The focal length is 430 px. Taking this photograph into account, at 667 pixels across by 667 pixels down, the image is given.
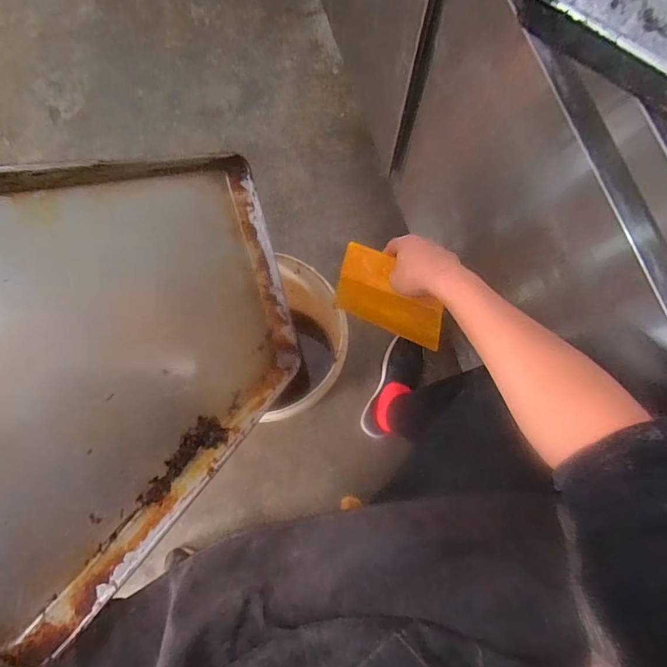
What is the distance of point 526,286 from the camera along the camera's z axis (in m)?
0.625

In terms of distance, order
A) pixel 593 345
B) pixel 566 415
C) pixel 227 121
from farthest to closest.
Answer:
pixel 227 121 > pixel 593 345 > pixel 566 415

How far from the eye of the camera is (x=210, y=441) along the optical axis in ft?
2.034

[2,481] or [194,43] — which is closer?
[2,481]

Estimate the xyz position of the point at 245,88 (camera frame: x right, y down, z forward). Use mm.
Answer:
(-278, -778, 1378)

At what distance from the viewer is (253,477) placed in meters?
1.059

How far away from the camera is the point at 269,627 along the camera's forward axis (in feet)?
1.409

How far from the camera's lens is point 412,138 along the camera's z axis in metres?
0.904

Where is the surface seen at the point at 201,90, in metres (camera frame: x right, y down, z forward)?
(-0.417, -0.767, 1.377)

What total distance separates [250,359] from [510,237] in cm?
48.2

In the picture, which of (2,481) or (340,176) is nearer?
(2,481)

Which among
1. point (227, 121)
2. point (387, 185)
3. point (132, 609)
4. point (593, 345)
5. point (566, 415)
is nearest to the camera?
point (566, 415)

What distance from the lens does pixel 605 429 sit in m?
0.359

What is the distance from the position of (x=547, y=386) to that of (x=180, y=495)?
453 millimetres

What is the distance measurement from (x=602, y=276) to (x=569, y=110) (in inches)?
7.05

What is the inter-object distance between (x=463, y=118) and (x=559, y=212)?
253mm

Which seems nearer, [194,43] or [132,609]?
[132,609]

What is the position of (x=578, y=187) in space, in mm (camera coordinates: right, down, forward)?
(270, -159, 466)

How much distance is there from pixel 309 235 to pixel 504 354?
84.9 cm

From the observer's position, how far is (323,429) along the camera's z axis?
1080 mm

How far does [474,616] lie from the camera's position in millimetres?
417

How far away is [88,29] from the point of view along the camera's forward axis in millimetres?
1390

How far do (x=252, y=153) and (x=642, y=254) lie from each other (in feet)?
3.687
